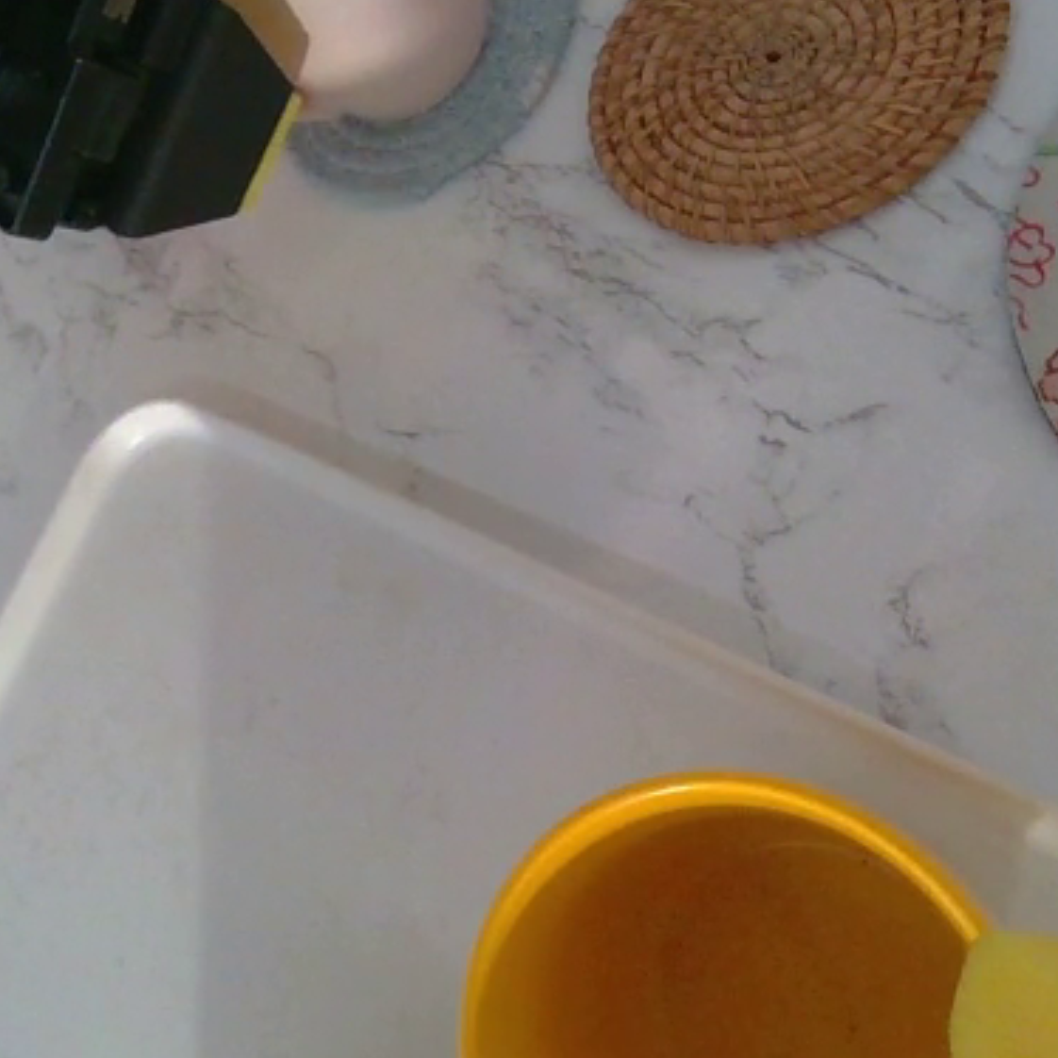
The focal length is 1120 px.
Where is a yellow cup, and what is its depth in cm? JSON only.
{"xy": [725, 1011], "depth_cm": 23.7}
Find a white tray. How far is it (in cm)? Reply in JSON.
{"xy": [145, 717], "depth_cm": 34.1}
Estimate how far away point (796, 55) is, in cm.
29.7
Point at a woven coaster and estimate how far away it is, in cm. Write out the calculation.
Position in the image: (796, 60)
Edges: (586, 107), (1010, 22)
Size in pixels = √((1010 - 586)² + (107 - 22)²) = 432 px
True size ≈ 10.9 cm
Depth = focal length · true size / size in pixels = 1120 · 10.9 / 432 = 28.3 cm
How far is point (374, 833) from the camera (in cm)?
29.5
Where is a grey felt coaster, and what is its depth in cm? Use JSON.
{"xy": [507, 32], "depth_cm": 34.2}
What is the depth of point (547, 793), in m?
0.28
